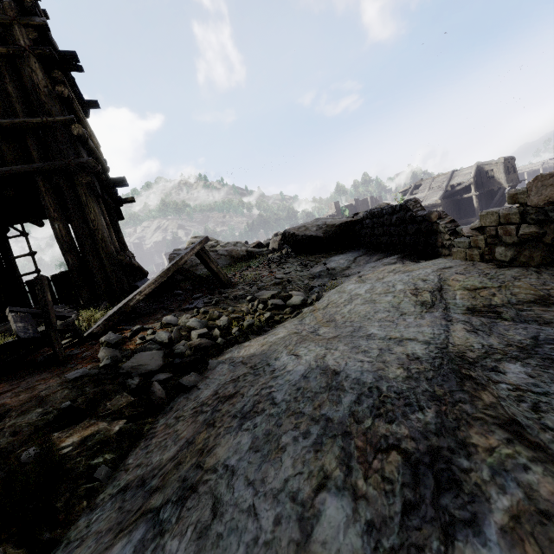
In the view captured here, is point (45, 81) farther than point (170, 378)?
Yes

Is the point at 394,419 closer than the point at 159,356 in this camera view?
Yes

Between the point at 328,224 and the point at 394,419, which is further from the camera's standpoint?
the point at 328,224

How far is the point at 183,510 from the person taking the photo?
0.91m

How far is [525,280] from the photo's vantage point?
1.95 meters

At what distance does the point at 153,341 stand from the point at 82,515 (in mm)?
1592

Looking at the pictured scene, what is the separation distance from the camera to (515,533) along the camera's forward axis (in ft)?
1.82

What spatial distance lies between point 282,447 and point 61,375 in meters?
1.96

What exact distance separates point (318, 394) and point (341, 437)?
12.1 inches

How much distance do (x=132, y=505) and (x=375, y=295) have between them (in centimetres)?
227

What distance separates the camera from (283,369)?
166 centimetres

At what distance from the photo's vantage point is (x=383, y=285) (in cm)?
282

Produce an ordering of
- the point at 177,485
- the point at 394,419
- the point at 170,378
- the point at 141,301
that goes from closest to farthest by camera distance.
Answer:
1. the point at 394,419
2. the point at 177,485
3. the point at 170,378
4. the point at 141,301

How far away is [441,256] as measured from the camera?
3564mm

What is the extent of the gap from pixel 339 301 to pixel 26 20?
25.9ft

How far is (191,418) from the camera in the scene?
1465 millimetres

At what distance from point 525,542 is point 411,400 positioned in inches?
19.3

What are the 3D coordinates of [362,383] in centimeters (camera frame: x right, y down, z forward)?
(38, 47, 123)

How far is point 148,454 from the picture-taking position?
1282 millimetres

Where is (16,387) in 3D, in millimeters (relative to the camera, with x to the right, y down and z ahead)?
(-1880, 795, 1995)

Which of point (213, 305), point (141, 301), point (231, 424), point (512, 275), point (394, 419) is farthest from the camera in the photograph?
point (141, 301)

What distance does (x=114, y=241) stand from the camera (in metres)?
6.37

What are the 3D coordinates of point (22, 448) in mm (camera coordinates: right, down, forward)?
(-1256, 846, 1364)
